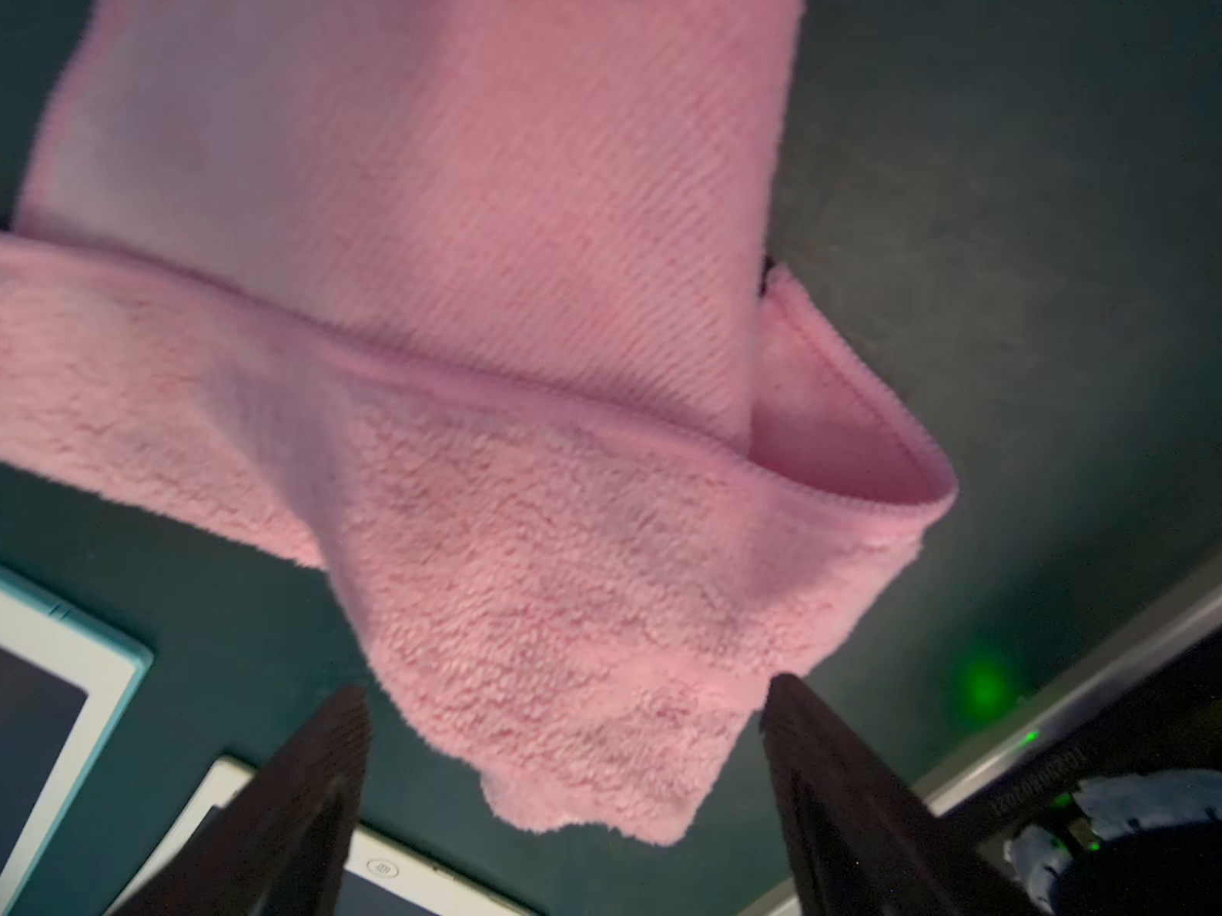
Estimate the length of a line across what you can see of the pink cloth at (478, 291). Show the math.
Actual size ≈ 17.5 cm
Endpoints: (87, 34), (899, 569)
Size in pixels = √((899 - 87)² + (569 - 34)²) = 972 px
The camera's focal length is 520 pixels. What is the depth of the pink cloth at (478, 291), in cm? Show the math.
Depth = focal length × actual size / size in pixels = 520 × 17.5 / 972 = 9.4 cm
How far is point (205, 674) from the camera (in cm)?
17.2
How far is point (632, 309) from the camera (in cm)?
9.2
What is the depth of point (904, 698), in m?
0.151
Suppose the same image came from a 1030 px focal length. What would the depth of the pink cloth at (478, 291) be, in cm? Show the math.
Depth = focal length × actual size / size in pixels = 1030 × 17.5 / 972 = 18.5 cm
